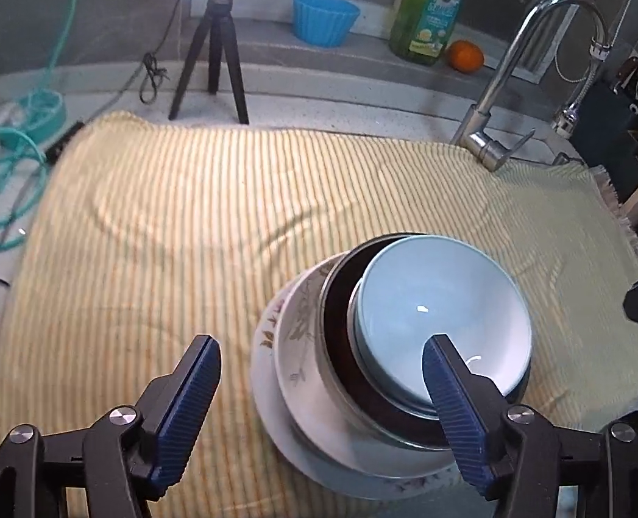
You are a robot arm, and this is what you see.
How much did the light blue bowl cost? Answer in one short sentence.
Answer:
The photo doesn't show what the bowl cost, so I can't tell.
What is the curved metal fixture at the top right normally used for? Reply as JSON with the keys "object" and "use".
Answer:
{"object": "faucet", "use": "supplying running water for washing"}
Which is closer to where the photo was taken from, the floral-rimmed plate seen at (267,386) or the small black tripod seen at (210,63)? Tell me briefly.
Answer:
The floral-rimmed plate, I think.
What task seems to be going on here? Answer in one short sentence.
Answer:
The gripper seems to be handling or stacking bowls and plates on a cloth.
